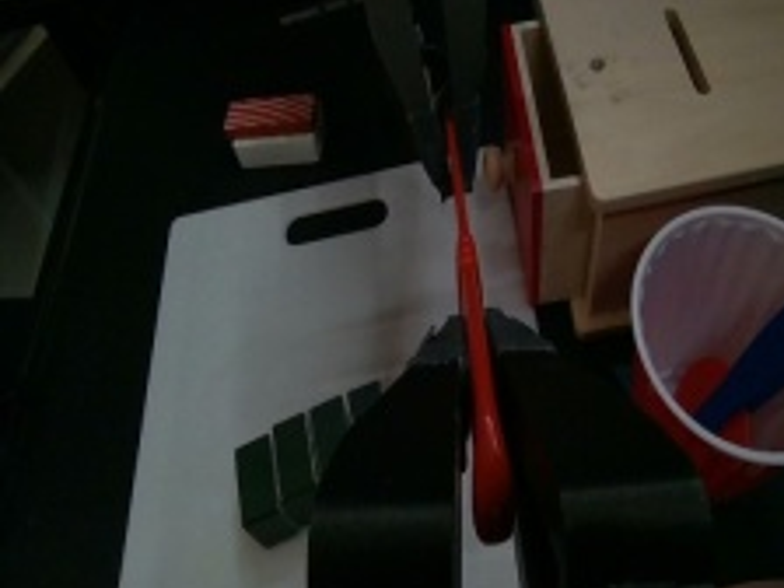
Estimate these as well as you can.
If you measured the red-and-white toy with a tape, what would you get along its longest side in millimeters? Spell it out. Answer: Seventy-five millimetres
Looking at this photo, what's the depth of the red-and-white toy in millimeters? Spell it out. Answer: Four hundred thirty-three millimetres
